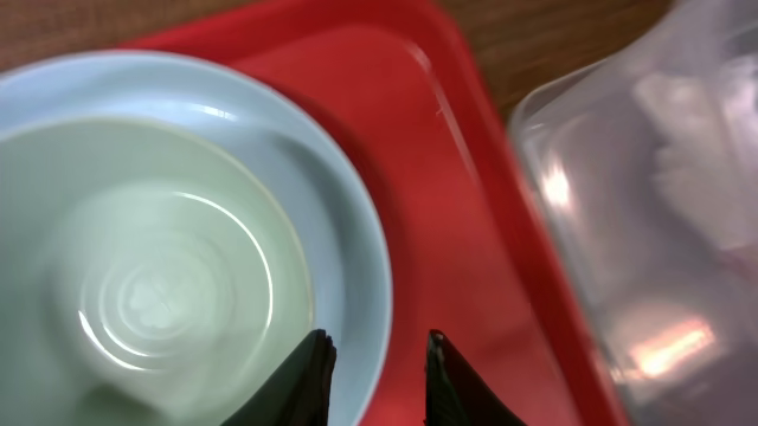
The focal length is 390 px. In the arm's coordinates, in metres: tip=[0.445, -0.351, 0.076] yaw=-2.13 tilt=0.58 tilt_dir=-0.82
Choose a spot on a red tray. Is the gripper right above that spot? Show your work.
Red tray: pixel (367, 58)
Where the gripper would land: (350, 311)
Gap right in the image ~ 0.007 m
Gap up in the image ~ 0.113 m
Image right, in the arm's axes = (cos(yaw), sin(yaw)) = (cos(-2.13), sin(-2.13)) = (-0.531, -0.848)
Image up, in the arm's axes = (-sin(yaw), cos(yaw)) = (0.848, -0.531)
Move = gap right * image right + gap up * image up = 0.007 * (-0.531, -0.848) + 0.113 * (0.848, -0.531) = (0.092, -0.066) m
Target = tip + move = (0.445, -0.351) + (0.092, -0.066) = (0.537, -0.417) m
Length of the move = sqrt(0.092**2 + (-0.066)**2) = 0.113 m
Lined up (within 0.02 m)? 0.113 >= 0.02, so no
